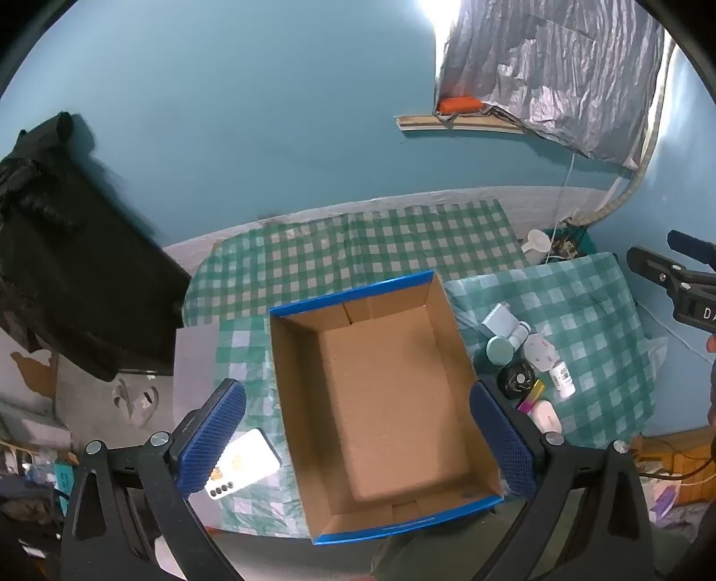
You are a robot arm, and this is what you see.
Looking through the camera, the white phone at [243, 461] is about 35cm away.
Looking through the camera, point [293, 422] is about 32cm away.
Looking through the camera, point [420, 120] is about 61cm away.
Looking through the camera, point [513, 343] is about 37cm away.
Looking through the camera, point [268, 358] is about 43cm away.
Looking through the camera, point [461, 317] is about 42cm away.
